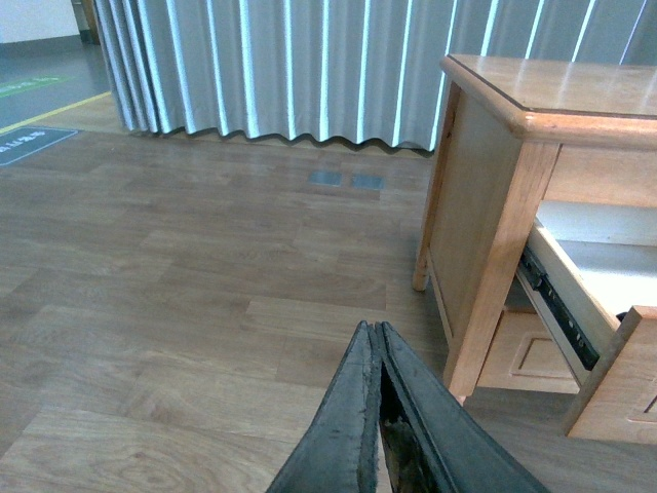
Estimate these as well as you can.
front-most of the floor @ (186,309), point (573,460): point (573,460)
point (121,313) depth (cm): 88.9
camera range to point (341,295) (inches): 38.1
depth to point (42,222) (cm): 121.8
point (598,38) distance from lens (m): 1.403
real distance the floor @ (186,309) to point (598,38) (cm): 160.1
